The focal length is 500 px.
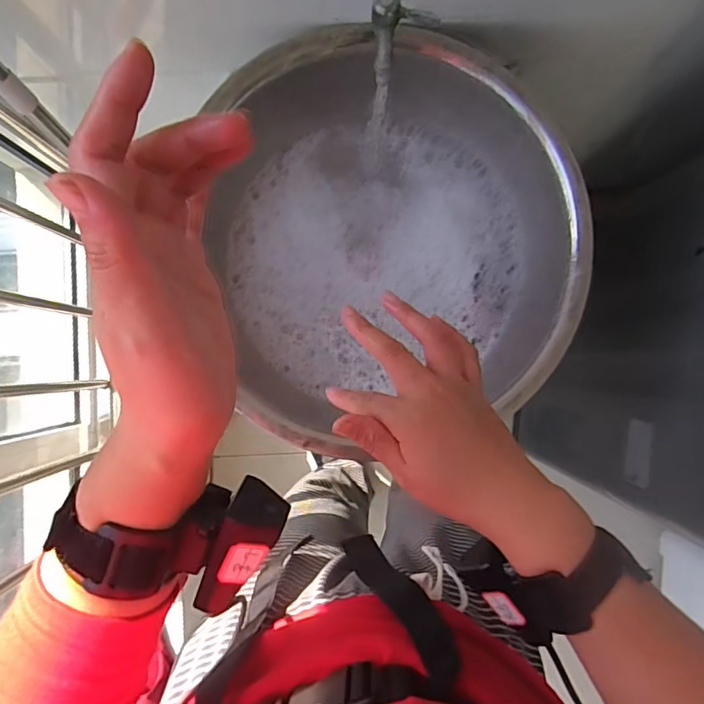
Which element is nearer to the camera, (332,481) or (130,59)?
(130,59)

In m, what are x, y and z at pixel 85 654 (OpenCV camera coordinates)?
(-0.119, 0.135, 0.225)

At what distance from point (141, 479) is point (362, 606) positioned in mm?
229

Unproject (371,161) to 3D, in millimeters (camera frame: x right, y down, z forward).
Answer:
(30, -283, 750)

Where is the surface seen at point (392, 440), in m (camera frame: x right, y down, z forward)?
(0.025, 0.056, 0.315)

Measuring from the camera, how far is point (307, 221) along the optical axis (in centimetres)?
79.2

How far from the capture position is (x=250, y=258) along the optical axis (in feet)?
2.60

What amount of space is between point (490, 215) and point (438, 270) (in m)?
0.12

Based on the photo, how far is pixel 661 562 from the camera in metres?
1.37

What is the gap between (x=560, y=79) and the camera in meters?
0.91

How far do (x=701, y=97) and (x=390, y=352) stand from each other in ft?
2.75

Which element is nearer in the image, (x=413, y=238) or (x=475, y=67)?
(x=475, y=67)

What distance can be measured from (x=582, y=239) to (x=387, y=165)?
323 millimetres

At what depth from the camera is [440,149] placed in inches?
32.31

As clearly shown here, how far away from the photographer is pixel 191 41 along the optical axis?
1206 millimetres

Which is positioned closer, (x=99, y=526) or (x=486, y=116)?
(x=99, y=526)

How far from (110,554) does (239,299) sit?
600mm

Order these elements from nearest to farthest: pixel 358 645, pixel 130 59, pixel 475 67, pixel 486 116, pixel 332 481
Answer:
pixel 130 59
pixel 358 645
pixel 475 67
pixel 486 116
pixel 332 481

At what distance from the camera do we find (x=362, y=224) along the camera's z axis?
803 millimetres

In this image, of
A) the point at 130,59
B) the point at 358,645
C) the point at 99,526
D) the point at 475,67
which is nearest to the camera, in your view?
the point at 130,59

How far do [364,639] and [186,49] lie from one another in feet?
4.37

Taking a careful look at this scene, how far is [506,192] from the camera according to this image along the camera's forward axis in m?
0.80

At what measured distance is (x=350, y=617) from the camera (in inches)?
14.27
